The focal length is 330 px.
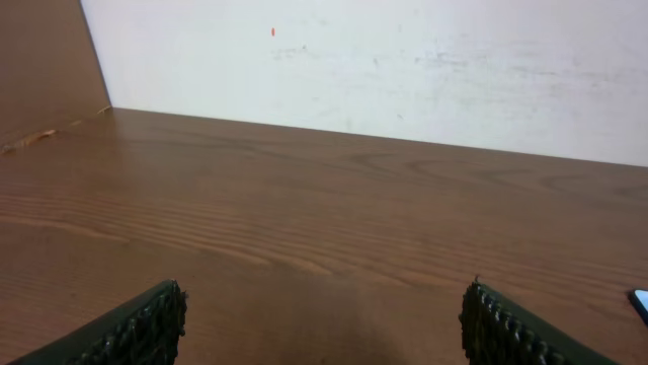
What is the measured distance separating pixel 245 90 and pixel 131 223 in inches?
12.89

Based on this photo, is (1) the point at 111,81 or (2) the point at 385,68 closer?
(2) the point at 385,68

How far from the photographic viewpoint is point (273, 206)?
0.411 meters

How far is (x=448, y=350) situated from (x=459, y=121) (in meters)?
0.418

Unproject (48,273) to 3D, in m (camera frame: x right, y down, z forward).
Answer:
(-0.259, 0.084, 0.302)

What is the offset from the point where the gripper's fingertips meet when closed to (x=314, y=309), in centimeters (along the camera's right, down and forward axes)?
(-1.0, 7.6, 18.9)

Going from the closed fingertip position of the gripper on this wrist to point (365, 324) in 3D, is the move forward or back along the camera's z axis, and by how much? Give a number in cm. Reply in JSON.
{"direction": "forward", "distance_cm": 17.9}

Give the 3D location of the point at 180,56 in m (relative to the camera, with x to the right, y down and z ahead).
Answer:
(-0.264, -0.229, 0.591)

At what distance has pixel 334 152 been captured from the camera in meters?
0.544

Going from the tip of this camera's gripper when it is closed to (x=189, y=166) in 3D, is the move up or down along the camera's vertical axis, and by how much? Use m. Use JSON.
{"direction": "up", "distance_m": 0.057}

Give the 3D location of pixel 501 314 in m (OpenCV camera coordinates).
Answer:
(0.041, 0.030, 0.075)

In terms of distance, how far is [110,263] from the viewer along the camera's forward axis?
1.040ft

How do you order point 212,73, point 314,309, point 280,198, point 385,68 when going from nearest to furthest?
point 314,309 → point 280,198 → point 385,68 → point 212,73

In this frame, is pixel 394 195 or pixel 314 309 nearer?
pixel 314 309

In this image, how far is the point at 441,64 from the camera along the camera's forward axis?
0.531m

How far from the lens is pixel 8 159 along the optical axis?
469mm

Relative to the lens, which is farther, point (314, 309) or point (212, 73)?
point (212, 73)

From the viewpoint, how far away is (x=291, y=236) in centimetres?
36.4

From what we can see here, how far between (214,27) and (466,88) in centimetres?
43.7

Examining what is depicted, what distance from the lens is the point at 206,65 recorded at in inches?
23.29

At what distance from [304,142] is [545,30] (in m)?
0.408

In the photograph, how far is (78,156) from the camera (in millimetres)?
489

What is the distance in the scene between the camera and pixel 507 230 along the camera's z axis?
39.4 centimetres

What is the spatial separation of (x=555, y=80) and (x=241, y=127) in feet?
1.758

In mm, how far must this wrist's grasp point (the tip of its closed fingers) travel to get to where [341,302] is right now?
211

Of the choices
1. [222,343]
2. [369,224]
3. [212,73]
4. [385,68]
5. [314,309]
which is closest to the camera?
[222,343]

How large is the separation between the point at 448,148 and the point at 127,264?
50.8cm
